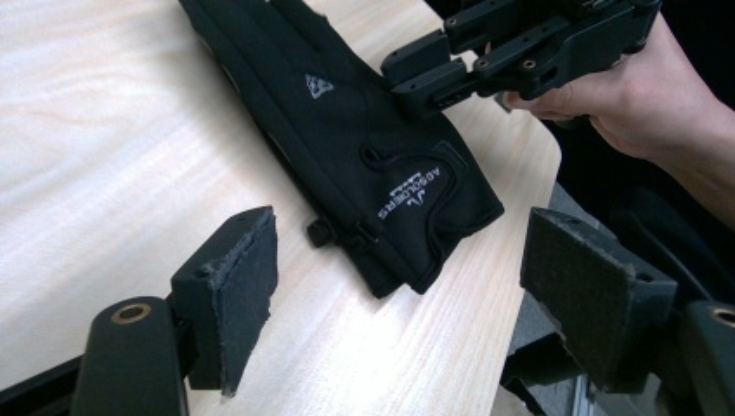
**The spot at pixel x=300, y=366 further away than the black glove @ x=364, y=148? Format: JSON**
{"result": false}

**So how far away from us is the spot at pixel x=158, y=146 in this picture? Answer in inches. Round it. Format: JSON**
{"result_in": 7}

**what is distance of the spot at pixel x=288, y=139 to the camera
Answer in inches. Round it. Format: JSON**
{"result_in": 8}

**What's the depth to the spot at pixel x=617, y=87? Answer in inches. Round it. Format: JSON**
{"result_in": 8}

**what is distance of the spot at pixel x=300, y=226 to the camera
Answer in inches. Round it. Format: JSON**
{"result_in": 8}

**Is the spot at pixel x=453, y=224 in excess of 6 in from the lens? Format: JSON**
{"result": true}

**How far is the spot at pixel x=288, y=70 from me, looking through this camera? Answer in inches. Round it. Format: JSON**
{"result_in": 8}

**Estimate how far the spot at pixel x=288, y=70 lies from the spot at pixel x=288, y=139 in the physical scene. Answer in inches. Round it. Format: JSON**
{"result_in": 2}

